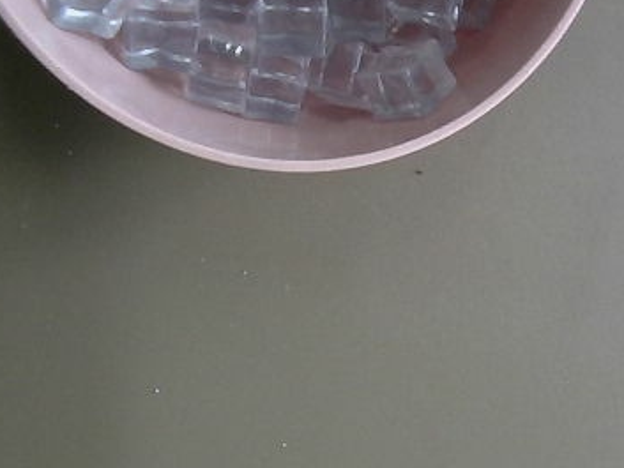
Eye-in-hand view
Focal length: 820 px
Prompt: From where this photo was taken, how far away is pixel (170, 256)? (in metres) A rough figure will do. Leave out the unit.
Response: 0.35

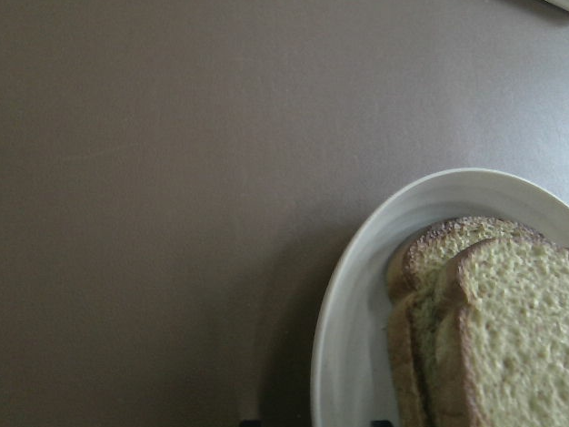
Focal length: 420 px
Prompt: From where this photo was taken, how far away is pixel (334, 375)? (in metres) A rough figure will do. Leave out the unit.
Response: 0.17

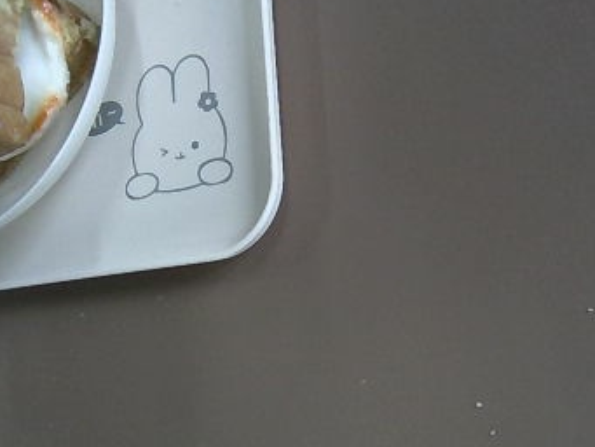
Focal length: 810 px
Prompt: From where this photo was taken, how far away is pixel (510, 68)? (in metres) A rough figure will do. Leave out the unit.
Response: 0.31

